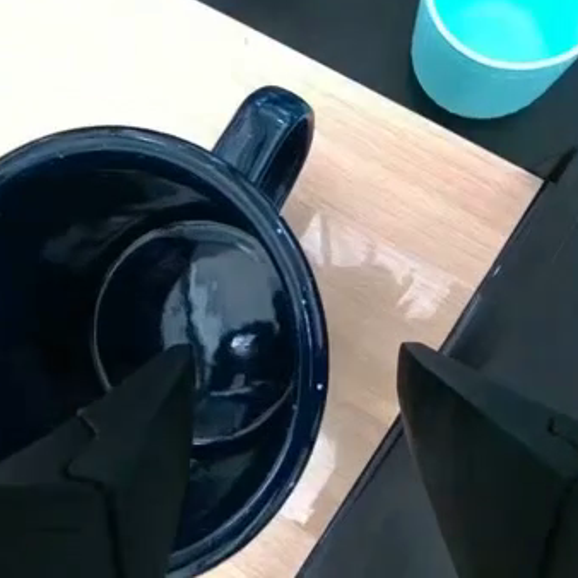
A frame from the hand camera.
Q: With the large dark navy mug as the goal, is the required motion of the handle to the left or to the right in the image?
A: left
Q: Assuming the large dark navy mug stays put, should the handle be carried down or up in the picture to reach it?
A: down
